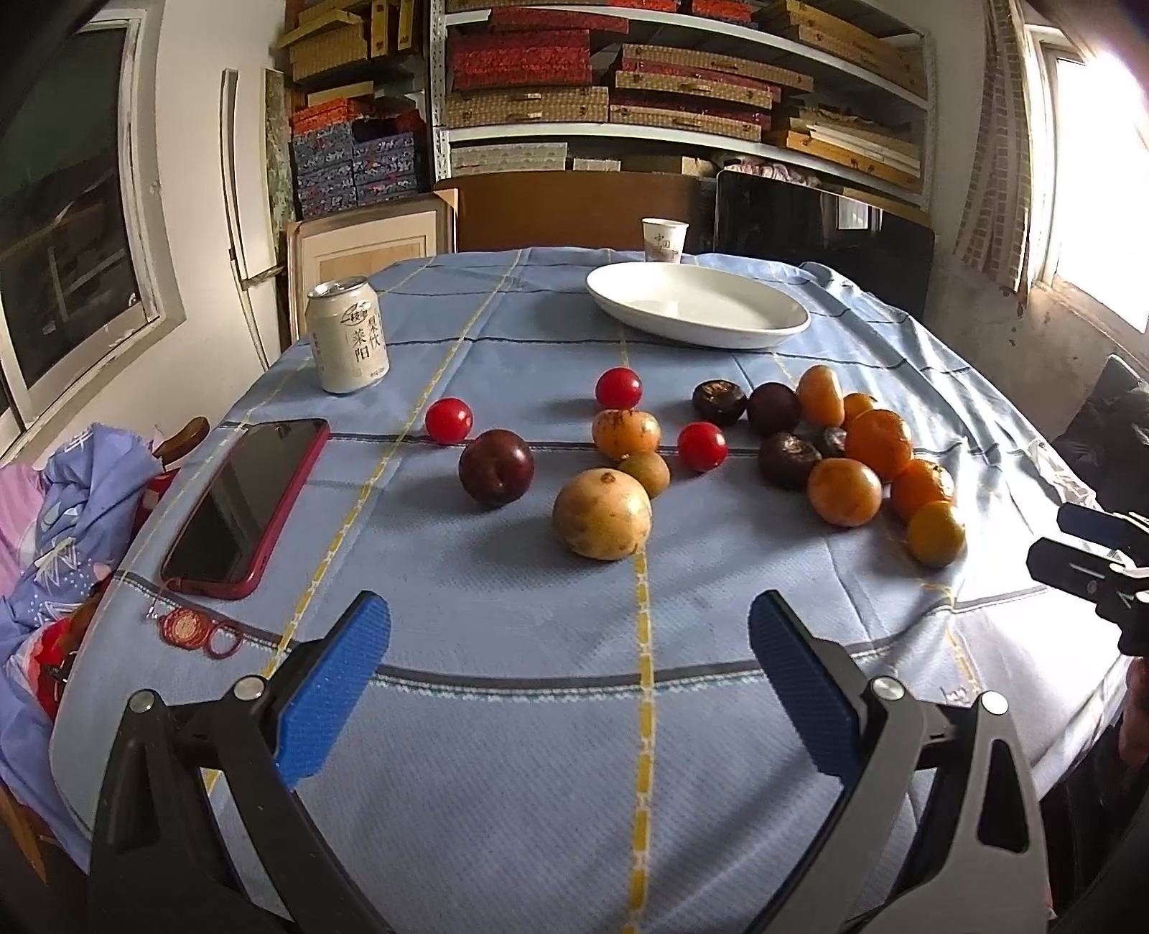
### To make space for a caption beside the tan round fruit located at column 602, row 512, away from the red-cased phone, should the image be padded on the left or right edge?
Right.

### To bring the camera into contact with one of the red-cased phone or the paper cup, which needs less travel?
The red-cased phone.

### After exchanging the positions of the paper cup and the tan round fruit located at column 602, row 512, would the camera see the tan round fruit located at column 602, row 512 as the more distant of the two?
Yes.

### Explaining to a person looking back at the camera: is the tan round fruit located at column 602, row 512 on their right or left relative to the red-cased phone?
Left.

